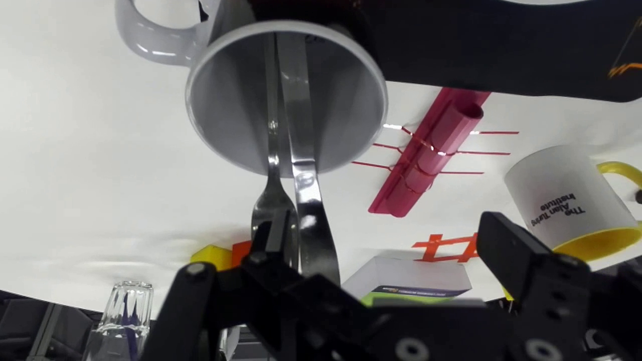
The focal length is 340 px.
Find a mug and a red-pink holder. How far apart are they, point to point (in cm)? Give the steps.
Mug: at (220, 100), depth ≈ 16.6 cm
Red-pink holder: at (426, 155), depth ≈ 31.4 cm
Difference in the image plane ≈ 14.8 cm
Depth difference = 31.4 − 16.6 = 14.8 cm
Distance = √(difference in the image plane² + depth difference²) = √(14.8² + 14.8²) = 20.9 cm
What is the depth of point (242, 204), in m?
0.392
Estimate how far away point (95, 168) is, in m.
0.326
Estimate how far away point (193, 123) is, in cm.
15.1
